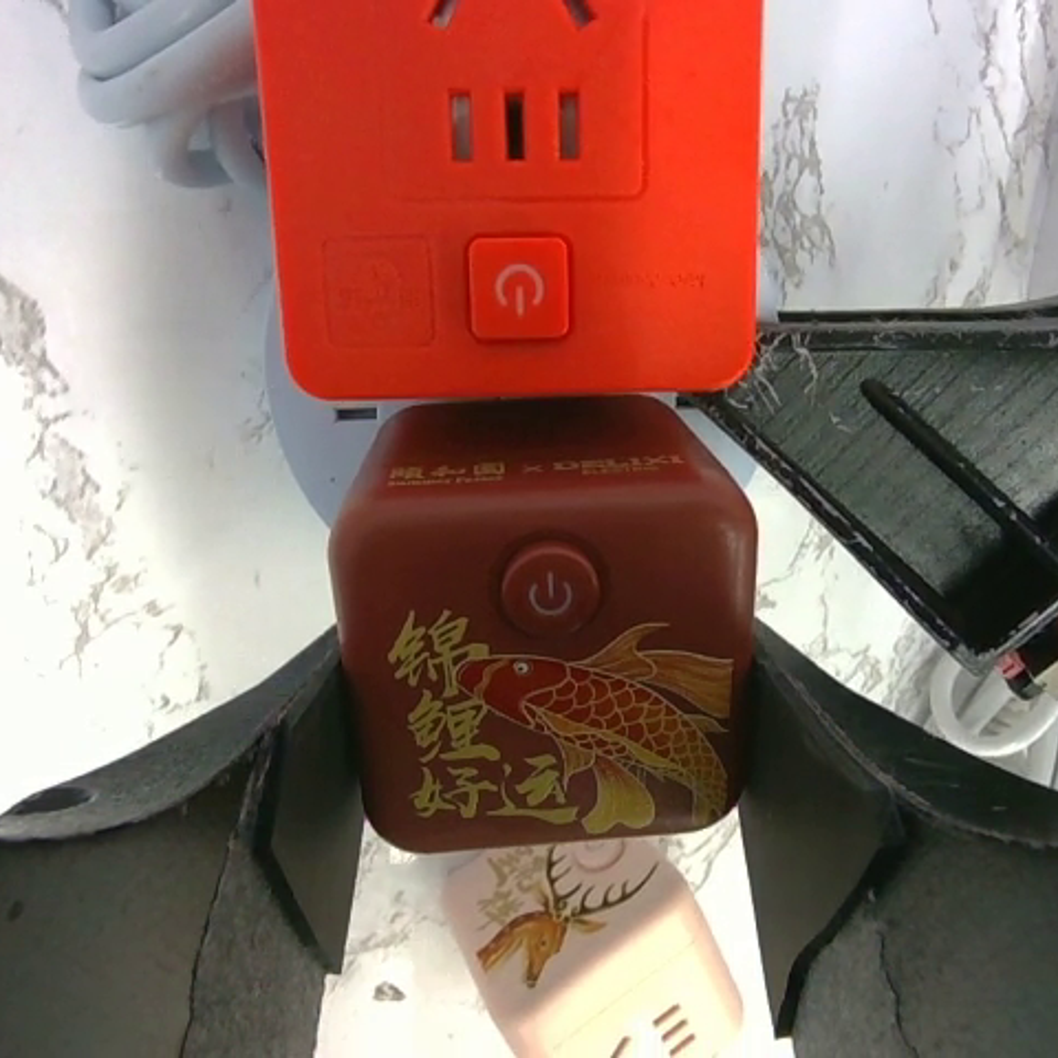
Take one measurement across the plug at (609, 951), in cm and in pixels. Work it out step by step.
True span ≈ 6.4 cm
Edge pixels: (463, 957), (719, 947)
Span in the image = sqrt((719 - 463)^2 + (957 - 947)^2) = 256 px
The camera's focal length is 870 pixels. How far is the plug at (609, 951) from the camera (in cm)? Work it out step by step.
Distance from the camera = focal length * true span / span in the image = 870 * 6.4 / 256 = 21.8 cm
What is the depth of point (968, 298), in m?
0.28
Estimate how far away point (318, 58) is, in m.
0.09
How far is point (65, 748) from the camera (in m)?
0.20
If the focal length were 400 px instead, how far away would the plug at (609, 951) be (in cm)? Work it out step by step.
Distance from the camera = focal length * true span / span in the image = 400 * 6.4 / 256 = 10.0 cm
